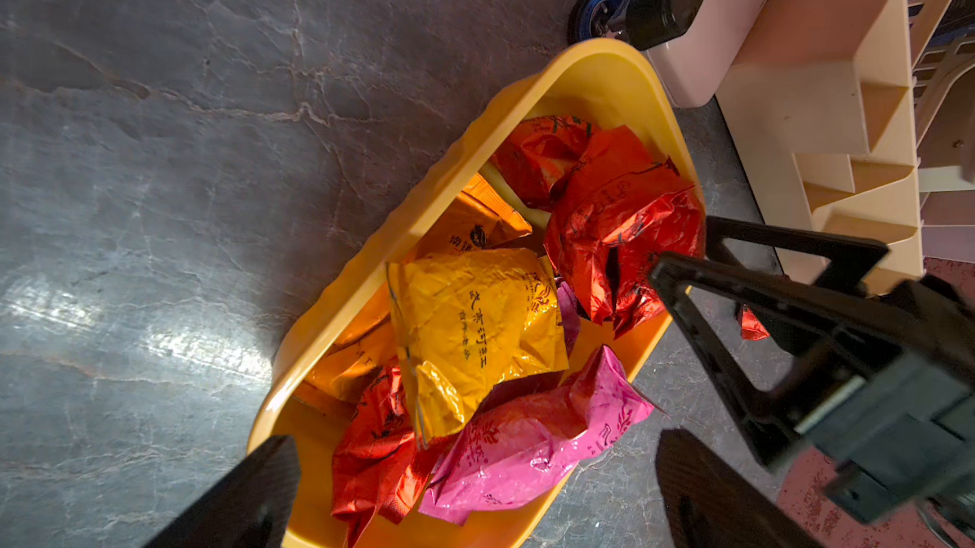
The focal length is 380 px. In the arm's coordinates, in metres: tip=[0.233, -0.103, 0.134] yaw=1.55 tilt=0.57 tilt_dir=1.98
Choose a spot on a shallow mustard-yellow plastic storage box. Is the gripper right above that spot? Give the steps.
Shallow mustard-yellow plastic storage box: at (600, 85)
Where the gripper would land: (425, 376)
Offset right in the image ~ 0.117 m
Offset up in the image ~ 0.094 m
Image right, in the arm's axes = (cos(yaw), sin(yaw)) = (cos(1.55), sin(1.55)) = (0.021, 1.000)
Image up, in the arm's axes = (-sin(yaw), cos(yaw)) = (-1.000, 0.021)
Move = offset right * image right + offset up * image up = 0.117 * (0.021, 1.000) + 0.094 * (-1.000, 0.021) = (-0.092, 0.119) m
Target = tip + move = (0.233, -0.103) + (-0.092, 0.119) = (0.141, 0.016) m
Length of the move = sqrt((-0.092)**2 + 0.119**2) = 0.150 m
Lined up (within 0.02 m)? 0.150 >= 0.02, so no
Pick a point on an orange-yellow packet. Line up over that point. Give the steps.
Orange-yellow packet: at (477, 314)
Where the gripper would land: (425, 376)
Offset right in the image ~ 0.025 m
Offset up in the image ~ 0.012 m
Image right, in the arm's axes = (cos(yaw), sin(yaw)) = (cos(1.55), sin(1.55)) = (0.021, 1.000)
Image up, in the arm's axes = (-sin(yaw), cos(yaw)) = (-1.000, 0.021)
Move = offset right * image right + offset up * image up = 0.025 * (0.021, 1.000) + 0.012 * (-1.000, 0.021) = (-0.011, 0.025) m
Target = tip + move = (0.233, -0.103) + (-0.011, 0.025) = (0.222, -0.078) m
Length of the move = sqrt((-0.011)**2 + 0.025**2) = 0.027 m
Lined up to begin with (within 0.02 m)? 0.027 >= 0.02, so no
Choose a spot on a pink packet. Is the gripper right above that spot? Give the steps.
Pink packet: at (518, 448)
Where the gripper would land: (425, 376)
Offset right in the image ~ 0.046 m
Offset up in the image ~ -0.056 m
Image right, in the arm's axes = (cos(yaw), sin(yaw)) = (cos(1.55), sin(1.55)) = (0.021, 1.000)
Image up, in the arm's axes = (-sin(yaw), cos(yaw)) = (-1.000, 0.021)
Move = offset right * image right + offset up * image up = 0.046 * (0.021, 1.000) + (-0.056) * (-1.000, 0.021) = (0.057, 0.045) m
Target = tip + move = (0.233, -0.103) + (0.057, 0.045) = (0.290, -0.058) m
Length of the move = sqrt(0.057**2 + 0.045**2) = 0.073 m
Lined up (within 0.02 m)? 0.073 >= 0.02, so no
